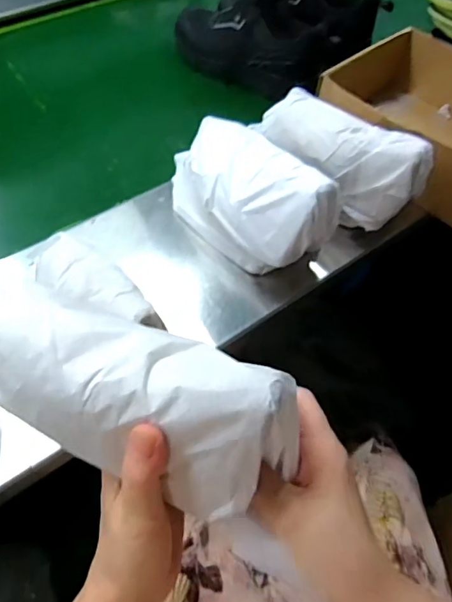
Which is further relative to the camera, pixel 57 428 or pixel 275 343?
pixel 275 343

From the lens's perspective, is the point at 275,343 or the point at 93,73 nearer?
the point at 93,73

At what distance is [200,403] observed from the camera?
0.857 feet

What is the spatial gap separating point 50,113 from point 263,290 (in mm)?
463

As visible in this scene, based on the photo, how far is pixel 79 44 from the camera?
850 millimetres

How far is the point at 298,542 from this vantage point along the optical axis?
0.947 ft

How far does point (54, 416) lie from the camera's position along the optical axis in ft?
0.875

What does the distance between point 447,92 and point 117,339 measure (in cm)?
71.1

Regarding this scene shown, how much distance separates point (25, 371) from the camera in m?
0.268

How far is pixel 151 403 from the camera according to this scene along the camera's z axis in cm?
26.0

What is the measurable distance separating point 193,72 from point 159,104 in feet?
0.378

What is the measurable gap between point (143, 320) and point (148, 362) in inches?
6.23

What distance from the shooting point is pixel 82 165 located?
0.659m

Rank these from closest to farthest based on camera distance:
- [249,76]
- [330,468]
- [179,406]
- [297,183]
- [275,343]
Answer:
1. [179,406]
2. [330,468]
3. [297,183]
4. [249,76]
5. [275,343]

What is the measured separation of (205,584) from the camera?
1.684ft

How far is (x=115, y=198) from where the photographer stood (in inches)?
24.97

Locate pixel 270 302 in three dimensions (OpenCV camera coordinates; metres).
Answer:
(0.049, -0.001, 0.553)

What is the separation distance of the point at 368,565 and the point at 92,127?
0.654 m

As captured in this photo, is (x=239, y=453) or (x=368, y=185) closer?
(x=239, y=453)

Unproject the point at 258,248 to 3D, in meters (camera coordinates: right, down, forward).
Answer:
(0.035, -0.059, 0.520)

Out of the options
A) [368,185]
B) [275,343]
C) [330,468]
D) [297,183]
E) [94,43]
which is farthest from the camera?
[275,343]

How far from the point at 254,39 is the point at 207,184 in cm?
34.8

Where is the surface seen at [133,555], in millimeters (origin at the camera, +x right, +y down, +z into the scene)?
(-51, 135, 273)
